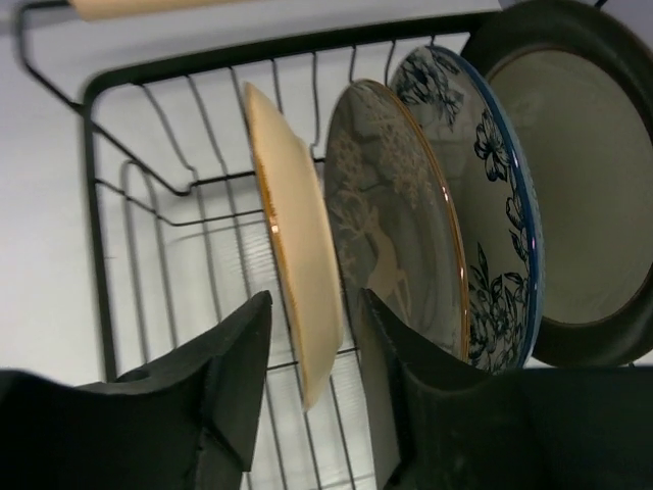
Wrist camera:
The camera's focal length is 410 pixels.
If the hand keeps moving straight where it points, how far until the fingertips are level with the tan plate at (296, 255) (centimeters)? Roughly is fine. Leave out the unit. 2
